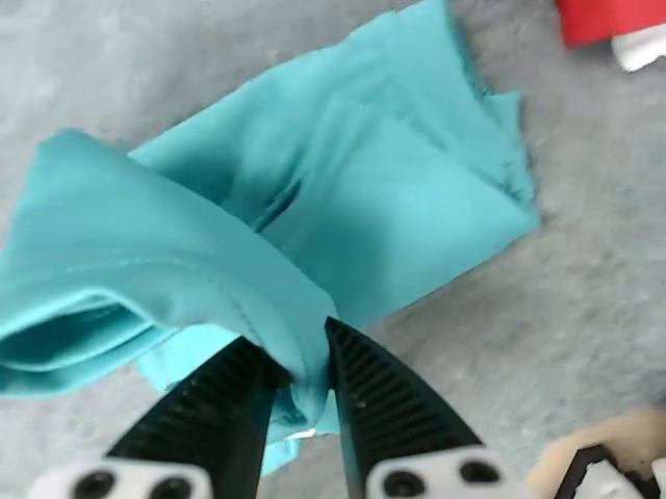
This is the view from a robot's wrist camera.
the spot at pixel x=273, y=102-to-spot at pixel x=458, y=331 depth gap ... 4.4 centimetres
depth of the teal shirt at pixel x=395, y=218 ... 19.9 centimetres
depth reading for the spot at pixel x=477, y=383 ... 23.5 centimetres
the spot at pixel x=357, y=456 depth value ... 8.2 centimetres
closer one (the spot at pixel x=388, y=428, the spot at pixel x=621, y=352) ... the spot at pixel x=388, y=428
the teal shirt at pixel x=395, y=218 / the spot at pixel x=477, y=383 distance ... 9.9 centimetres
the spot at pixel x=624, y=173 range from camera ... 20.3 centimetres
